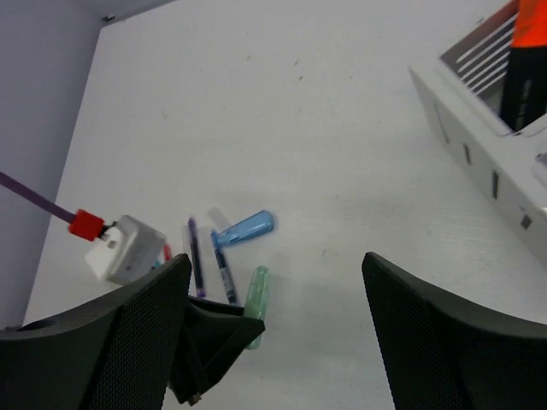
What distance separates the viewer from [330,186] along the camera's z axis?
0.390m

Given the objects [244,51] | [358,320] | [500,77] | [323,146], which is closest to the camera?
[500,77]

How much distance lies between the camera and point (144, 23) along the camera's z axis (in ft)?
2.227

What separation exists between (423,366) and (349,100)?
1.185 ft

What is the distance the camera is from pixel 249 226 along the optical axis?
1.379 feet

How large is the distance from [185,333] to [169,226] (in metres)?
0.286

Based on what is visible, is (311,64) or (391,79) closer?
(391,79)

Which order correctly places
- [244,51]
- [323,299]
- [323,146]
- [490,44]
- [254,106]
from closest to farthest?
[490,44] → [323,299] → [323,146] → [254,106] → [244,51]

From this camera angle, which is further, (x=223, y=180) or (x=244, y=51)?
(x=244, y=51)

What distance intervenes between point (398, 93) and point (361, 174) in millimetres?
98

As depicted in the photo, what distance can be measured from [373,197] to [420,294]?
10.80 inches

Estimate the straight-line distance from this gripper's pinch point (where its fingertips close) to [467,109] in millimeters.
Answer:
155

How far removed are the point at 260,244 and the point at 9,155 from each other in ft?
1.996

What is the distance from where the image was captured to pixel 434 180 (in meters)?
0.332

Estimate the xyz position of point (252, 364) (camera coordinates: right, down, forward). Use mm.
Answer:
(-33, 182, 394)

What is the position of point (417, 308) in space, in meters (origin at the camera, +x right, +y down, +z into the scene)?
(0.036, 0.026, 0.088)

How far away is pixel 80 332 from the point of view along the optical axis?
66 mm

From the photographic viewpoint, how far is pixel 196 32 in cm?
58.1

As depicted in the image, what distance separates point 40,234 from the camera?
0.737 m

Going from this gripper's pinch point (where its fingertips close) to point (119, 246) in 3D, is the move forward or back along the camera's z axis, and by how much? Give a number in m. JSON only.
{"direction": "forward", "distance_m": 0.071}

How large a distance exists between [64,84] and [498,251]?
887mm

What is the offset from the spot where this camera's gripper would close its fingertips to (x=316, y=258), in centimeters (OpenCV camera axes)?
(4.2, 3.6, 23.1)

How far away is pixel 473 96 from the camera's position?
207 mm

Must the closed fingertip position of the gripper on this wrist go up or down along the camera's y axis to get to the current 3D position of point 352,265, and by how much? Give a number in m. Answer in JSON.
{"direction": "down", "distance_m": 0.041}

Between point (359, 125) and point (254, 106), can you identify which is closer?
point (359, 125)

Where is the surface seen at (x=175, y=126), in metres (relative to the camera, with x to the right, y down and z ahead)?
(-0.173, -0.138, 0.556)

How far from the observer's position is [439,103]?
22.8 centimetres
